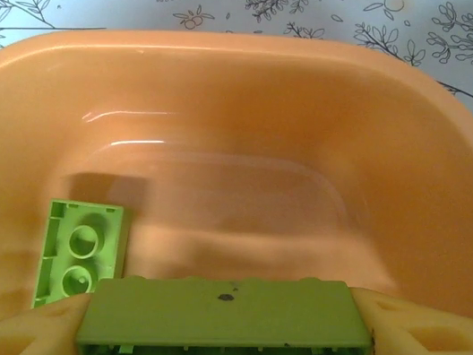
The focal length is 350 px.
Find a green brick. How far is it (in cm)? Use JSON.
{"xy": [85, 233], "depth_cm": 14.1}
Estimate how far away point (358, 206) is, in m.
0.14
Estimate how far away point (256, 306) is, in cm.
7.7
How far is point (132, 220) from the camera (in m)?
0.15
